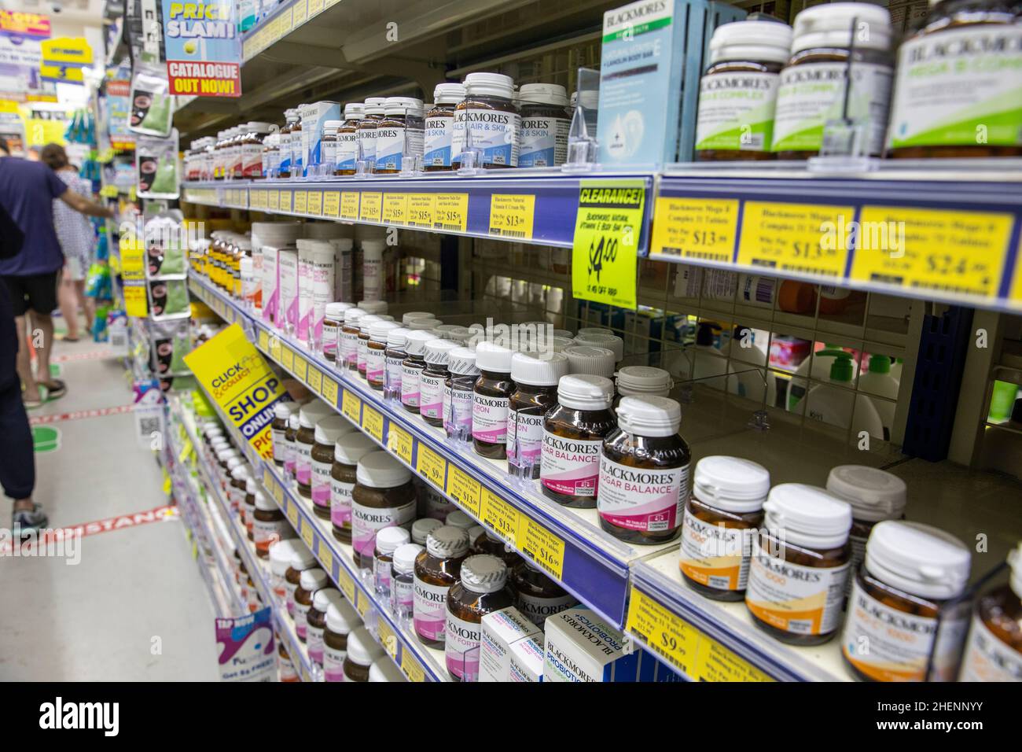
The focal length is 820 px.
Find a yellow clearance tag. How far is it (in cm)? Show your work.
Location: (933, 248)
Endpoints: (855, 245), (1007, 252)
Span in pixels = sqrt((1007 - 855)^2 + (252 - 245)^2) = 152 px
Physical span ≈ 7.6 cm
Depth = focal length * physical span / span in pixels = 820 * 7.6 / 152 = 41.0 cm
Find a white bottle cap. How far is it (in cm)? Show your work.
Location: (918, 558)
Endpoints: (865, 541), (968, 576)
Span in pixels = sqrt((968 - 865)^2 + (576 - 541)^2) = 109 px
Physical span ≈ 6.1 cm
Depth = focal length * physical span / span in pixels = 820 * 6.1 / 109 = 45.9 cm
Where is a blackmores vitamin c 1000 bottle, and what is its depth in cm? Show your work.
Location: (906, 606)
Endpoints: (892, 680), (923, 526)
Span in pixels = sqrt((923 - 892)^2 + (680 - 526)^2) = 157 px
Physical span ≈ 8.8 cm
Depth = focal length * physical span / span in pixels = 820 * 8.8 / 157 = 46.0 cm
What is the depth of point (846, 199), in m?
0.438
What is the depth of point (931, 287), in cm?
41.0
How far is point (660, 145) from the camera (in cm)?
56.6
